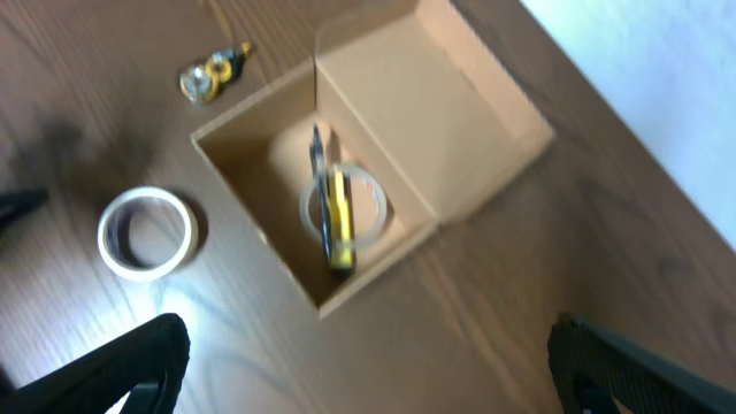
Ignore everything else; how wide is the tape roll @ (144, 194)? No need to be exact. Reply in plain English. The true width of the tape roll @ (144, 194) is 94 mm.
